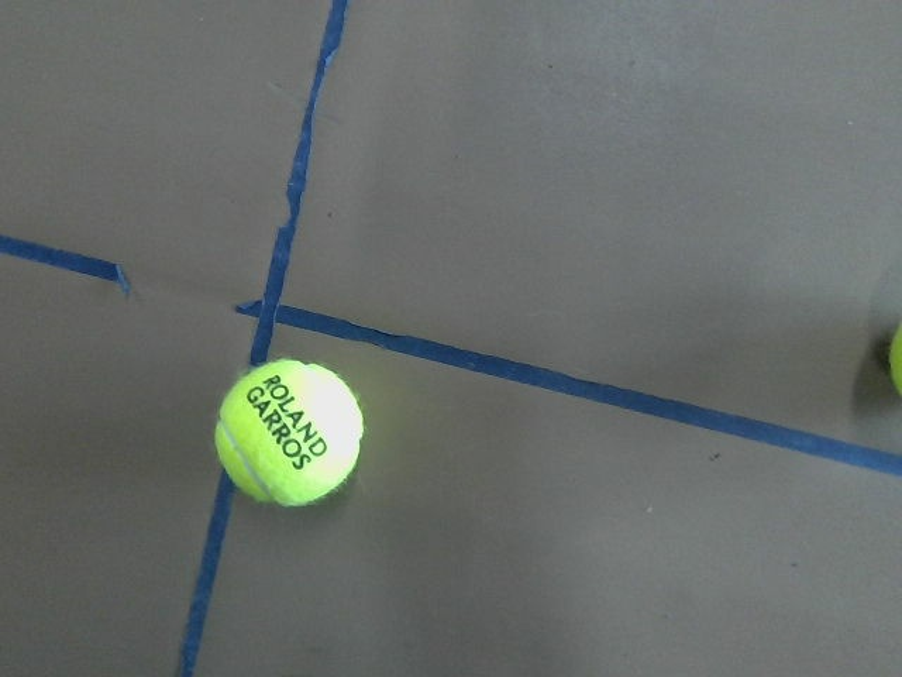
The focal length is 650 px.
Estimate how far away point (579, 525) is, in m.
0.34
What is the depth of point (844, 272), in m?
0.32
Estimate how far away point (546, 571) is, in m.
0.34
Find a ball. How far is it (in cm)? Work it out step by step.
Location: (289, 429)
Opposite edges: (274, 502), (302, 362)
Apparent size = √((302 - 274)² + (502 - 362)²) = 143 px
Real size ≈ 6.7 cm
Depth = focal length × real size / apparent size = 650 × 6.7 / 143 = 30.5 cm
